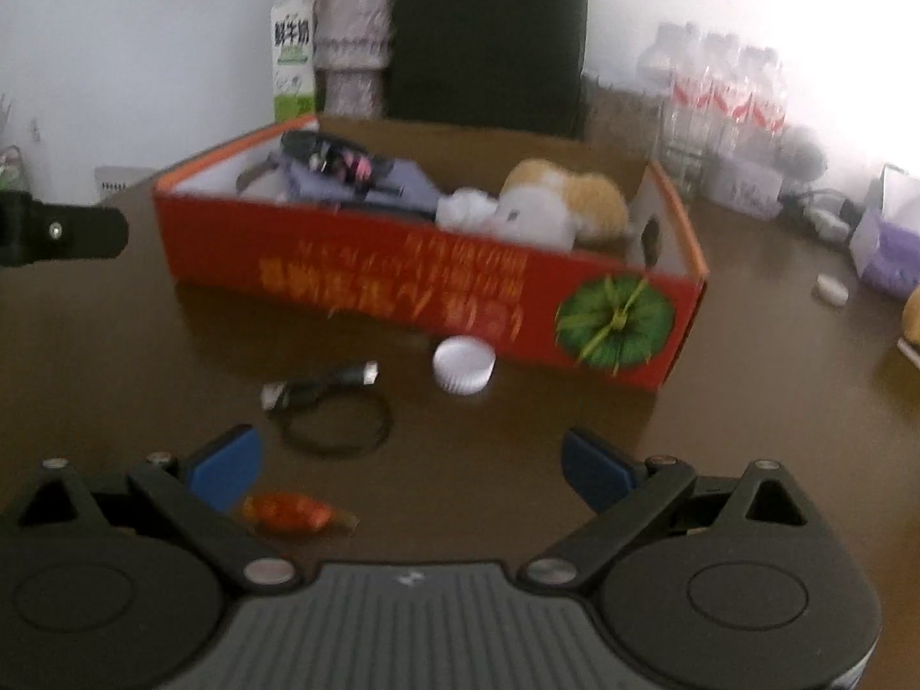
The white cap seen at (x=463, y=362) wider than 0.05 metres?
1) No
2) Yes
1)
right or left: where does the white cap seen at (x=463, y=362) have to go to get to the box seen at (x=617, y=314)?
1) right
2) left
1)
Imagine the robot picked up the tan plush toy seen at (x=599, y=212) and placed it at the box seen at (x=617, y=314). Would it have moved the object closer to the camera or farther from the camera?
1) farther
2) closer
2)
